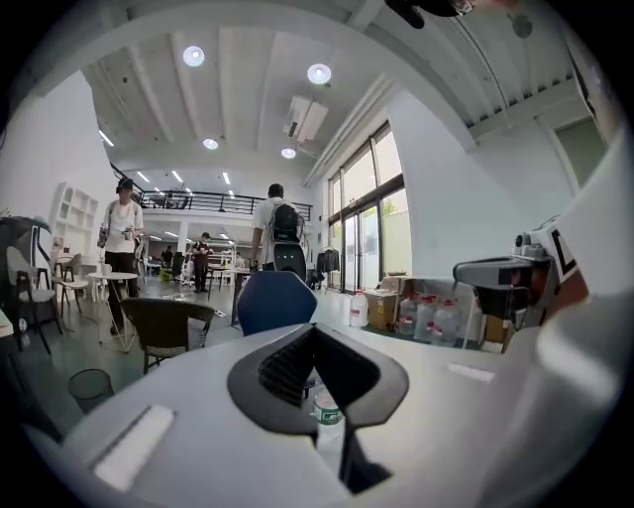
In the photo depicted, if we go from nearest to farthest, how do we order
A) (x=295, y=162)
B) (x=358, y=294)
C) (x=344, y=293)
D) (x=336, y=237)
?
(x=358, y=294) < (x=344, y=293) < (x=336, y=237) < (x=295, y=162)

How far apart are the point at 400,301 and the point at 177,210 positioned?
723.8 centimetres

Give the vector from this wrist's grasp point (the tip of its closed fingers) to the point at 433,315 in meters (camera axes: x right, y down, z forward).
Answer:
(1.341, 0.659, 1.232)

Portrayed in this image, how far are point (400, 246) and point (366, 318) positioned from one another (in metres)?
1.77

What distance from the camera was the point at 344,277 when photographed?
465.5cm

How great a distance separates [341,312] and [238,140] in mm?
7442

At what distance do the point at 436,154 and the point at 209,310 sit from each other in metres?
3.40

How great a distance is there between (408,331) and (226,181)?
824.8cm

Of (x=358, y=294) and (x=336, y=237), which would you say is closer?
(x=358, y=294)

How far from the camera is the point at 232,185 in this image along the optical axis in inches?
242.30

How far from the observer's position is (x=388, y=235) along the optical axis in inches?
126.28

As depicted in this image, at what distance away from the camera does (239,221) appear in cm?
523.7

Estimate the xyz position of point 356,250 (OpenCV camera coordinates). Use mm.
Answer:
(1211, -36, 4147)

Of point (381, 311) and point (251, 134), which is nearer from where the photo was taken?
point (381, 311)

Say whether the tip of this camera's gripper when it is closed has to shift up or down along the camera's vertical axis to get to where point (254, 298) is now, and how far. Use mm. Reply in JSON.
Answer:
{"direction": "down", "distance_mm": 188}

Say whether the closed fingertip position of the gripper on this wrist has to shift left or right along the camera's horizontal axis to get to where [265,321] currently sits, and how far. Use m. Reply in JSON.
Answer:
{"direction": "left", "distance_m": 0.260}

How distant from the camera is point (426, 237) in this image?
205.4 centimetres

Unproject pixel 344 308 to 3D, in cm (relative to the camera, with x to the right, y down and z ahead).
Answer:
(65.5, 120.0, 303.3)

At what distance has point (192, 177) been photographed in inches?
210.97

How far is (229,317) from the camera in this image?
2.18 metres

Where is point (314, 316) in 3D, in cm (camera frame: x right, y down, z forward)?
(1.9, 114.7, 254.2)

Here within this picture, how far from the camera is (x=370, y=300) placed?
2.06 metres

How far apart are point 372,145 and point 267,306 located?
4.79m

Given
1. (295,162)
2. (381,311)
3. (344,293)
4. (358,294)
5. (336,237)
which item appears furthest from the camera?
(295,162)

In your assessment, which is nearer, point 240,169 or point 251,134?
point 251,134

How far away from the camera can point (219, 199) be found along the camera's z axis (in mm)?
5504

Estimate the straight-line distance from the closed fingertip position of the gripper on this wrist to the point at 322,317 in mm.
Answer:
2591
